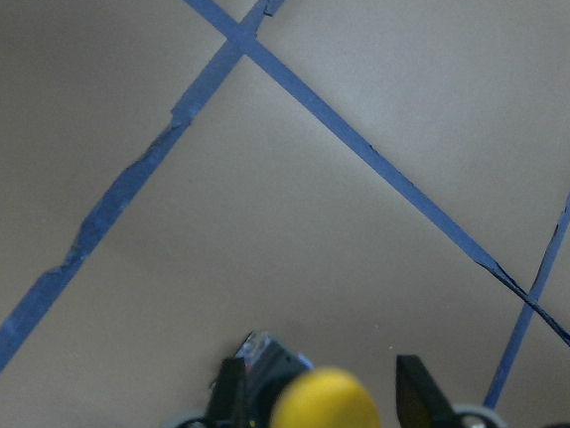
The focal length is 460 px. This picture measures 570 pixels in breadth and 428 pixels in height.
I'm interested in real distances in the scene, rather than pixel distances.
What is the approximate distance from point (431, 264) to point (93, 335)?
180mm

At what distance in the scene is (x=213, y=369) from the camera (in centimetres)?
20.7

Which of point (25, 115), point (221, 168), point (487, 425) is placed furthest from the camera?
point (221, 168)

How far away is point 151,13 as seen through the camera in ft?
0.668

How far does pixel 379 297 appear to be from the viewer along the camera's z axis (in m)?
0.247

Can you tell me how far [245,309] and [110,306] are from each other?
5.9 cm

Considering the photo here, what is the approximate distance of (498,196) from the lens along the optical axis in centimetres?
28.9

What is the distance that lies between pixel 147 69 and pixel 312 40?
8.6 centimetres

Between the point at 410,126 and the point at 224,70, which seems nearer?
the point at 224,70

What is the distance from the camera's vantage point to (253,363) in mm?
203

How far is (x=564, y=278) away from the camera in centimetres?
31.2

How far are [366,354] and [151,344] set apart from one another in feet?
0.365

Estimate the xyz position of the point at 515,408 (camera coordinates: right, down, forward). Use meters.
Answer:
(0.144, 0.122, 0.287)

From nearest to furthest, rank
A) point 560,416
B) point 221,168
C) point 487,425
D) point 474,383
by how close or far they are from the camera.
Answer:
1. point 487,425
2. point 221,168
3. point 474,383
4. point 560,416

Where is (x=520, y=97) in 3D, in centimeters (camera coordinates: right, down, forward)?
(15.5, -7.7, 30.3)

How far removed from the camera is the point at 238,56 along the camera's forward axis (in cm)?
22.0

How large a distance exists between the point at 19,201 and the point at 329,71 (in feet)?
0.514

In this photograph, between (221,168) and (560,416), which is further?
(560,416)

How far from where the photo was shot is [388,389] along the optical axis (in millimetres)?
246

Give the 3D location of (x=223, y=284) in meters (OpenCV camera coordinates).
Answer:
(-0.028, 0.032, 0.211)

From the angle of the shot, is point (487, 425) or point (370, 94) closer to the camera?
point (487, 425)

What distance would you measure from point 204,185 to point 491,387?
0.211m

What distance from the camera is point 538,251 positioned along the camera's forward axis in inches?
11.92
